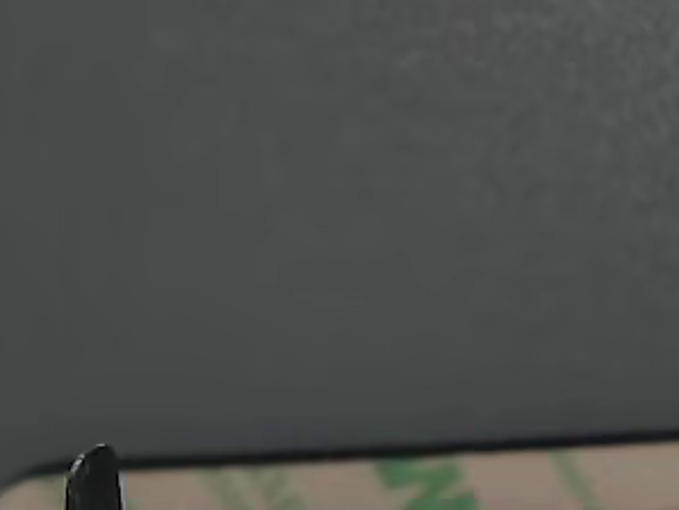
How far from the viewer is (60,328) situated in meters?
0.25

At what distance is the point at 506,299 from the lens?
0.23 m

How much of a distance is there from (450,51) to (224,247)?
4.5 cm

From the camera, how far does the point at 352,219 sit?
0.23 meters

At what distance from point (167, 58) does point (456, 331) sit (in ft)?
0.19

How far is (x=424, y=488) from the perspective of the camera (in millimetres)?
233

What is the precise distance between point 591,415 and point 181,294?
0.212 ft

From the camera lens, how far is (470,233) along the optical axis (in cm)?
22.9

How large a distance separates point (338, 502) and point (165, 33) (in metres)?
0.07

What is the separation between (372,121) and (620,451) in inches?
2.36

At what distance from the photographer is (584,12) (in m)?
0.22

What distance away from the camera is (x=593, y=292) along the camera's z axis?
0.745ft

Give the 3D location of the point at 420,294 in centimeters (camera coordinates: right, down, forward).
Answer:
(1.2, 0.6, 23.3)

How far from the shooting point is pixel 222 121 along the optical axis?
233 millimetres

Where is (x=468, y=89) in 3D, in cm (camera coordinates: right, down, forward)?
(1.8, -2.4, 22.4)

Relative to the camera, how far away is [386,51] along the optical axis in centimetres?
22.5

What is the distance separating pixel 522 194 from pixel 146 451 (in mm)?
73

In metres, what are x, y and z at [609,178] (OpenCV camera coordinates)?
(0.038, -0.011, 0.223)
